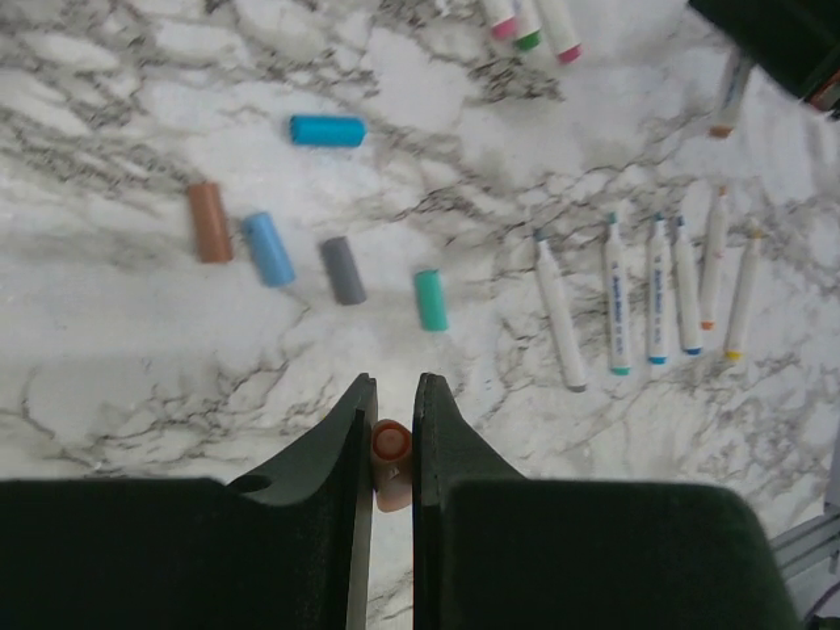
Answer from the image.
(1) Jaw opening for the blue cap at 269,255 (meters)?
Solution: ~0.013 m.
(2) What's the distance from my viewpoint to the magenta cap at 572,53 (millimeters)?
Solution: ~288 mm.
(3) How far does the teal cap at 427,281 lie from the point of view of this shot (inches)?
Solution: ~10.2 in.
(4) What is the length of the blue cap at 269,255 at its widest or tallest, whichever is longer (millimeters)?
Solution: ~30 mm.
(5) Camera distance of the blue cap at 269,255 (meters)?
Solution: ~0.211 m.
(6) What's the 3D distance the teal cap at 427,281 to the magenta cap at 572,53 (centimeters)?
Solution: ~15.8 cm.
